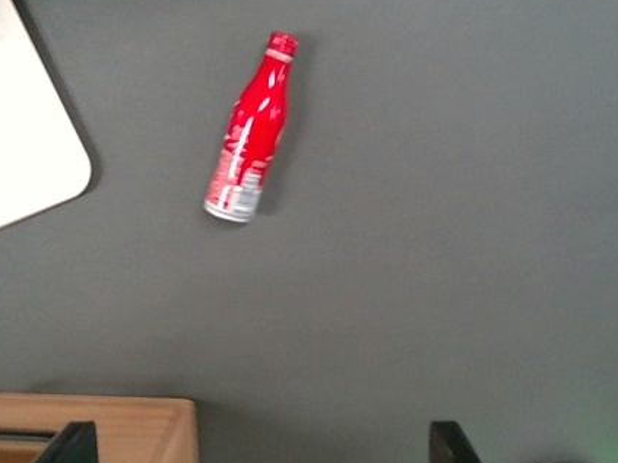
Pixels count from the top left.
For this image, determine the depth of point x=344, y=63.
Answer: approx. 0.568 meters
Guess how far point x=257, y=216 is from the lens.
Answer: approx. 0.606 meters
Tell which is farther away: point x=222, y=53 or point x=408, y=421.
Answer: point x=408, y=421
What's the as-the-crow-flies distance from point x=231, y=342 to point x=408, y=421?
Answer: approx. 0.232 meters
